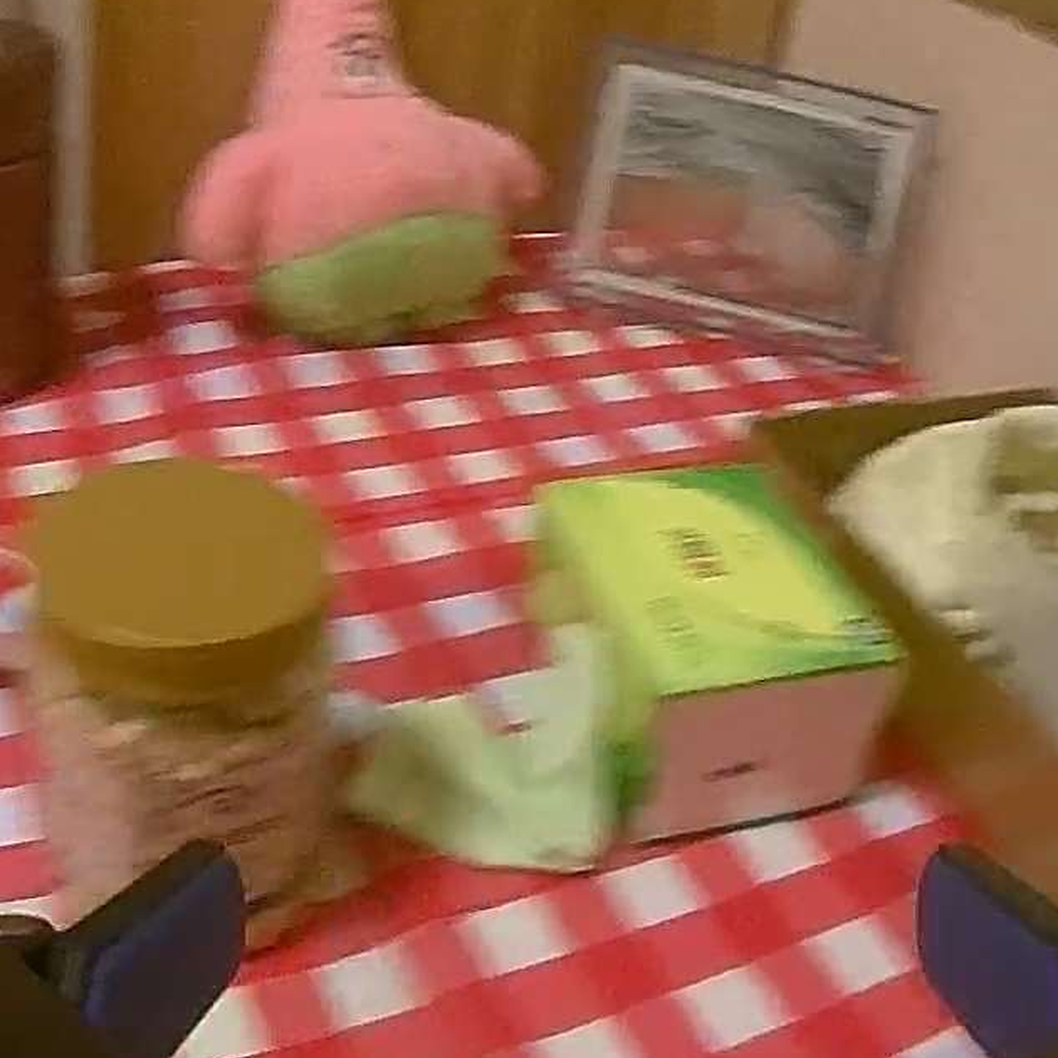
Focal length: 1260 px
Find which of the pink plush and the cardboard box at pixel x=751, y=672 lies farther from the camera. the pink plush
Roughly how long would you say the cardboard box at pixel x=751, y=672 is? 14.7 cm
